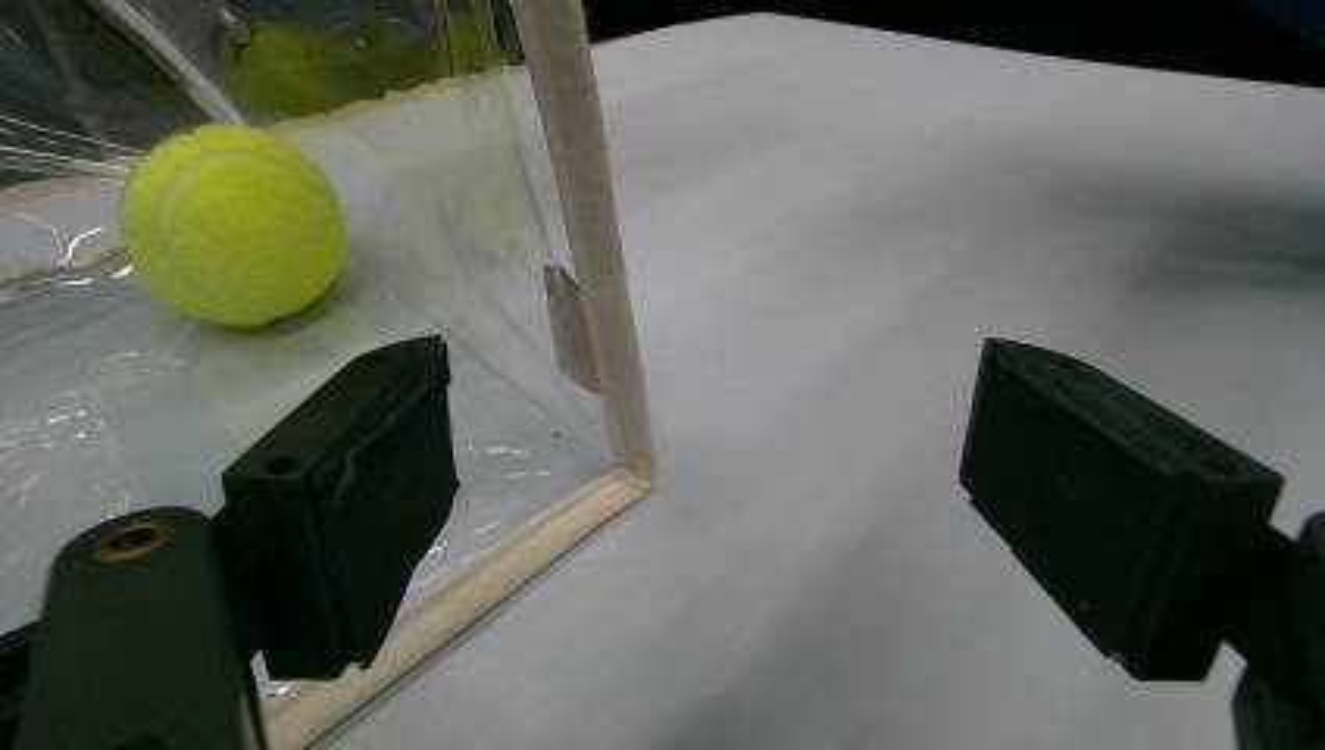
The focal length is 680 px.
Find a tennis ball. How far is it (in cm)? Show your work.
Location: (232, 223)
Edge pixels: (200, 127), (265, 322)
Span in the image = √((265 − 200)² + (322 − 127)²) = 206 px
Physical span ≈ 6.5 cm
Depth = focal length × physical span / span in the image = 680 × 6.5 / 206 = 21.5 cm
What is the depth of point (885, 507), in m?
0.178
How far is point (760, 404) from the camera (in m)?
0.210
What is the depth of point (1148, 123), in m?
0.411
